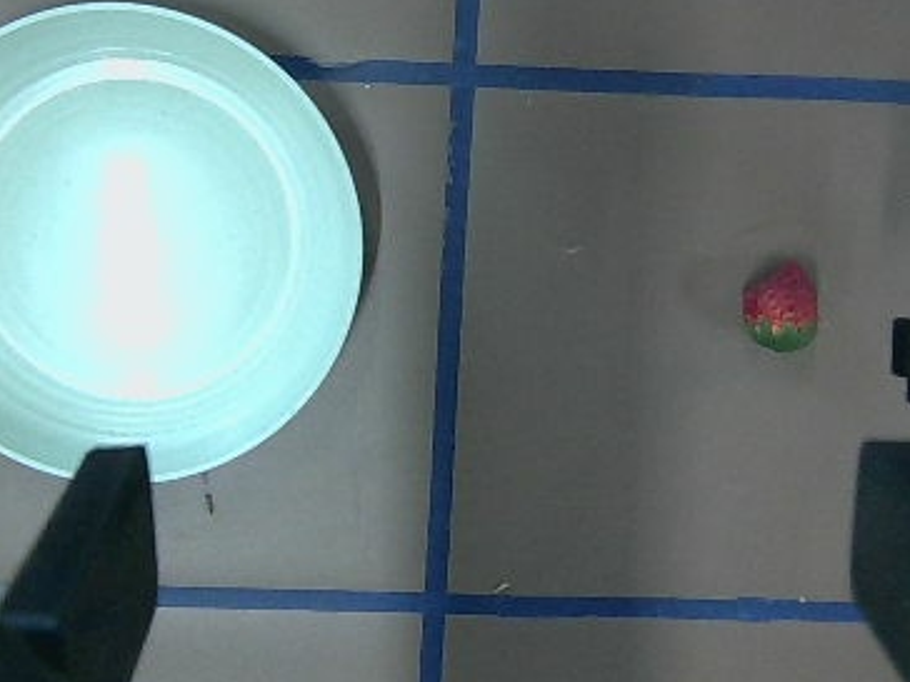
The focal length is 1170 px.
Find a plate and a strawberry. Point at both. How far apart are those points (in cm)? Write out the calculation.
Plate: pixel (116, 238), depth ≈ 48.6 cm
Strawberry: pixel (778, 301), depth ≈ 48.5 cm
Difference across the image ≈ 27.6 cm
Depth difference = 48.6 - 48.5 = 0.1 cm
Total distance = √(difference across the image² + depth difference²) = √(27.6² + 0.1²) = 27.6 cm
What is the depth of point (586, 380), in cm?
50.8
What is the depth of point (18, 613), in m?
0.109
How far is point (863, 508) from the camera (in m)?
0.143
